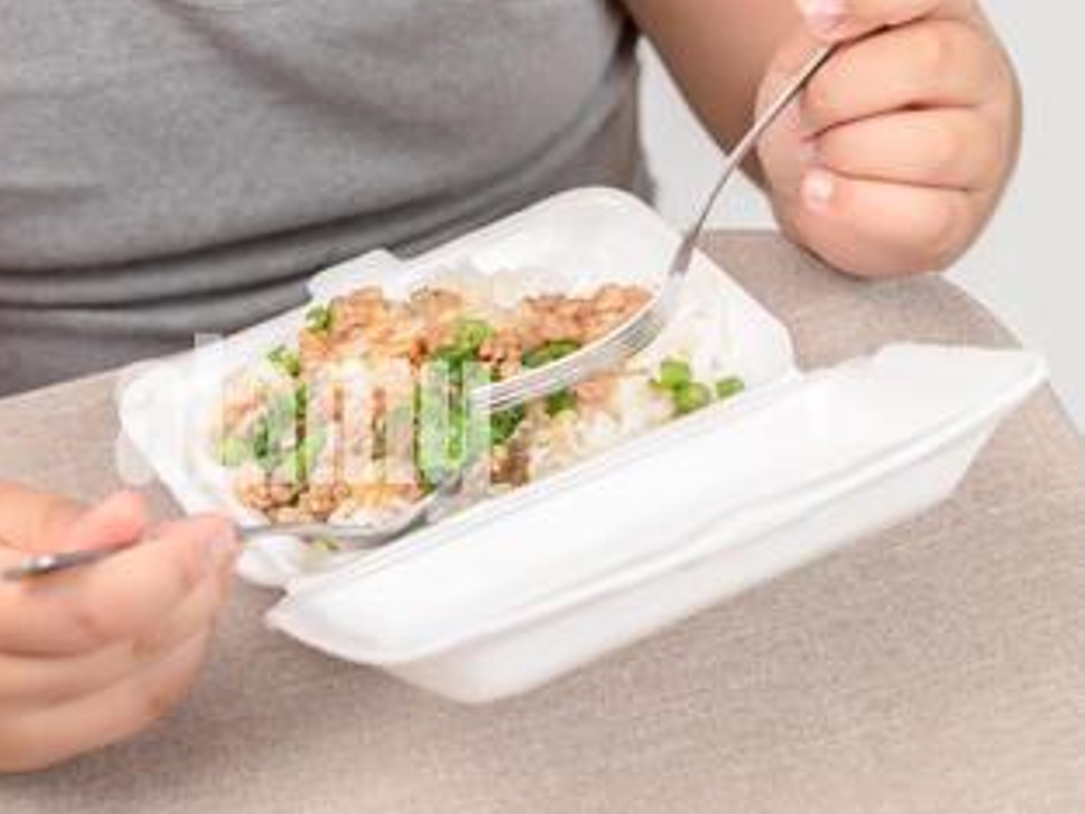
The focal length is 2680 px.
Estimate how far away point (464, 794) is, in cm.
62.9
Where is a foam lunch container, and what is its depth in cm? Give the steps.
Pixel: (606, 502)
Opposite edges: (189, 509), (1045, 377)
Span in the image = √((1045 - 189)² + (509 - 377)²) = 866 px
Physical span ≈ 20.5 cm
Depth = focal length × physical span / span in the image = 2680 × 20.5 / 866 = 63.4 cm
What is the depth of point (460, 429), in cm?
68.0
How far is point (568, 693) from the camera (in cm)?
65.1
